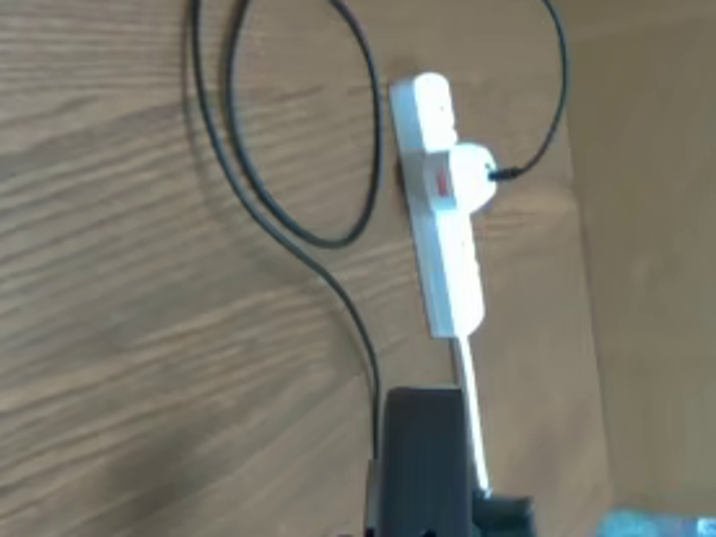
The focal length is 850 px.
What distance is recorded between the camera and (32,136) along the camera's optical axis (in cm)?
38.6

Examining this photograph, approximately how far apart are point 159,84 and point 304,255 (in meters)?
0.144

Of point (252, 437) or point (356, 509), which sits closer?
point (252, 437)

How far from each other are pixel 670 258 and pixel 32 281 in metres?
0.758

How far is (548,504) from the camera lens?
2.848 feet

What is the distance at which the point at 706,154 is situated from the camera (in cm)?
90.2

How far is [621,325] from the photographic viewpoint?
3.272 ft

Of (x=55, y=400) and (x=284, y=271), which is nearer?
(x=55, y=400)

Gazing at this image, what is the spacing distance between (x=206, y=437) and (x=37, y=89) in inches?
7.69

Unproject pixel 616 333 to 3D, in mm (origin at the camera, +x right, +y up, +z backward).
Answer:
(316, -79, -1004)

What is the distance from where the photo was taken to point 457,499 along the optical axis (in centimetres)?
8.4

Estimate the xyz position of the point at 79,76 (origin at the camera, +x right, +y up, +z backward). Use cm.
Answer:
(-12.9, 9.0, -40.9)

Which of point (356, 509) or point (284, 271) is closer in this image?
point (284, 271)

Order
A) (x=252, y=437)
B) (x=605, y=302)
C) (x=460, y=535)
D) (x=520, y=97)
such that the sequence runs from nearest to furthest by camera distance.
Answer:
(x=460, y=535)
(x=252, y=437)
(x=520, y=97)
(x=605, y=302)

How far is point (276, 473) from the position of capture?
0.510 metres

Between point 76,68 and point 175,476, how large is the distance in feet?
0.679

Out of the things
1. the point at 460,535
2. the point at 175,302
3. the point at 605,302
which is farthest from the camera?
the point at 605,302

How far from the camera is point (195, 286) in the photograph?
464mm

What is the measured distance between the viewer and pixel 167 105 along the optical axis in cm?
45.3

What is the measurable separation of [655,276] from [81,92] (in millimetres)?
737

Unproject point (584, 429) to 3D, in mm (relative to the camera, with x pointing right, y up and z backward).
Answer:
(269, -190, -974)

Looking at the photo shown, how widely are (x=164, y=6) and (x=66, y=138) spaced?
0.101m

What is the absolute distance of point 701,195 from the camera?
0.914 metres
